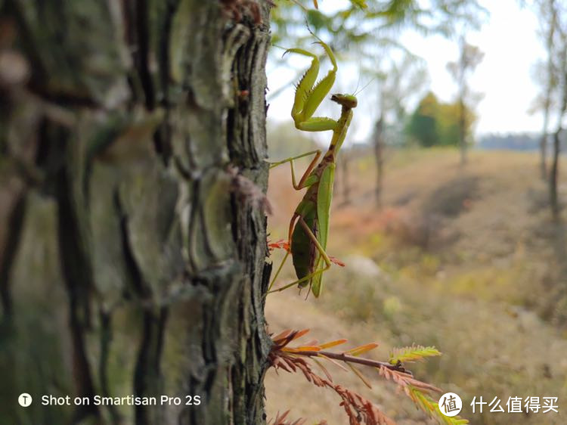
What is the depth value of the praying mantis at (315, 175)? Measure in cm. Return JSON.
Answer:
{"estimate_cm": 23.6}
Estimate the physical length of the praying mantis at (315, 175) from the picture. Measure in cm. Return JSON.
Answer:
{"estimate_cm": 9.8}
